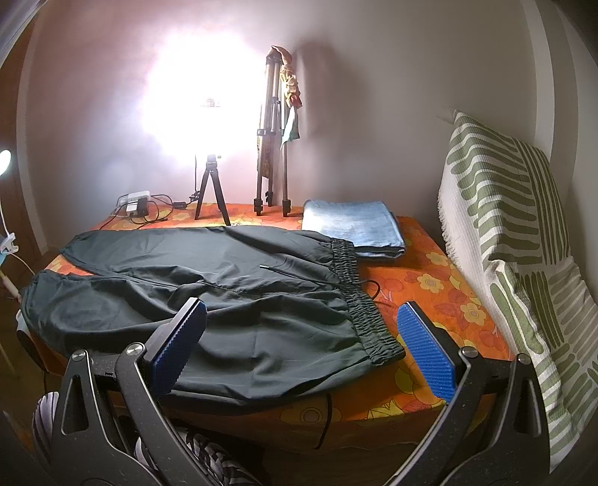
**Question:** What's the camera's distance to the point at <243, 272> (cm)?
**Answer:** 43.7 cm

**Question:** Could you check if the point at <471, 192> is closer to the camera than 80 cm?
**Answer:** Yes

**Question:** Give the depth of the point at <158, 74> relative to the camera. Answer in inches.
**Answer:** 19.4 in

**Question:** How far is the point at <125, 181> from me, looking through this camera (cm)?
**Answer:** 67.9 cm

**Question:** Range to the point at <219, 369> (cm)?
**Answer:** 24.4 cm

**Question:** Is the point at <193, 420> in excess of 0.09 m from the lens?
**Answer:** Yes

